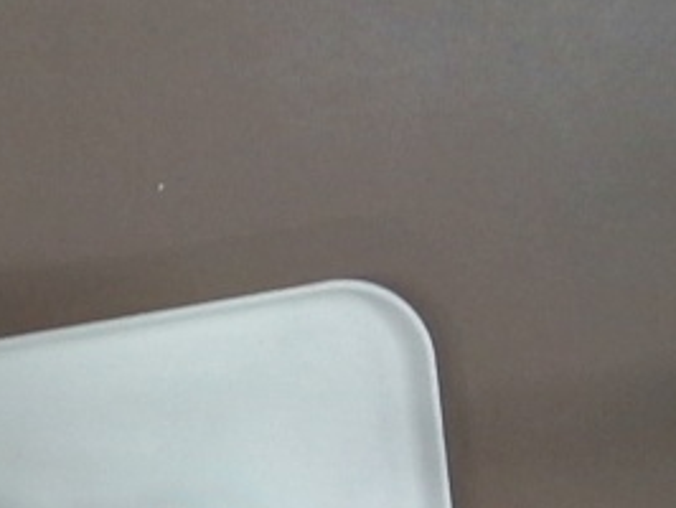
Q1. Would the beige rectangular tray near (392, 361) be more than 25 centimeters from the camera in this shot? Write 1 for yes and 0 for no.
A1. 1

